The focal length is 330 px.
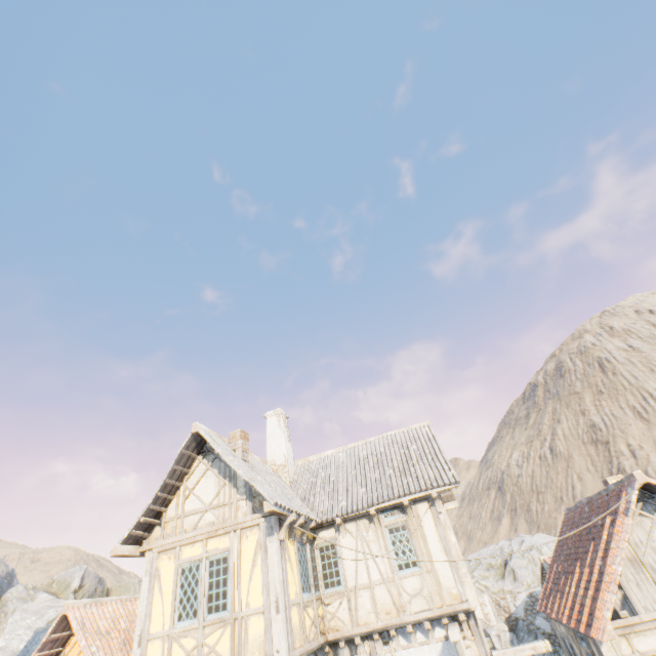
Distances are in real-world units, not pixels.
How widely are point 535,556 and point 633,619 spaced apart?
22.9m

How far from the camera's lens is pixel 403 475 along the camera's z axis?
468 inches

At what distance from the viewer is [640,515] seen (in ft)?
31.1

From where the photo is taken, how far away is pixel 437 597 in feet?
31.3

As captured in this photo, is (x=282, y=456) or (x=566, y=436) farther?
(x=566, y=436)

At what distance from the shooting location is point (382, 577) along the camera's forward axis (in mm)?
10148

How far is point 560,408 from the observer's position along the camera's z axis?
225 feet

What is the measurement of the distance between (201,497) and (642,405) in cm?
6791

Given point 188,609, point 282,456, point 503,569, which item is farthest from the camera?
point 503,569

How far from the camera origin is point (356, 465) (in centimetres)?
1334

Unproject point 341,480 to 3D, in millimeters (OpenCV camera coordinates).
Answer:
(545, 5993, 12914)

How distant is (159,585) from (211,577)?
162cm

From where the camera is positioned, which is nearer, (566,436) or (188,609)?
(188,609)

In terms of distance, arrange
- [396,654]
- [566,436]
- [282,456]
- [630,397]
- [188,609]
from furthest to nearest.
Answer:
1. [566,436]
2. [630,397]
3. [282,456]
4. [396,654]
5. [188,609]

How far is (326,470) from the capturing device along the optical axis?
13.7 m

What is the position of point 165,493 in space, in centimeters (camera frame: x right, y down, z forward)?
(-498, 507, 1005)

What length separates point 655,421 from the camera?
4775cm

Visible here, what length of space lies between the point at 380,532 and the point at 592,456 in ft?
193

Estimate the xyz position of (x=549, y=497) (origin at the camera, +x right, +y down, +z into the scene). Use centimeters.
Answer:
(3565, 2725, 5269)

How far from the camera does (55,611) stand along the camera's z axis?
30797 millimetres

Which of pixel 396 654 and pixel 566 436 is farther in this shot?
pixel 566 436

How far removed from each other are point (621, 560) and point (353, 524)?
7.32 meters

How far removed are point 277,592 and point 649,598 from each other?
9.66 metres
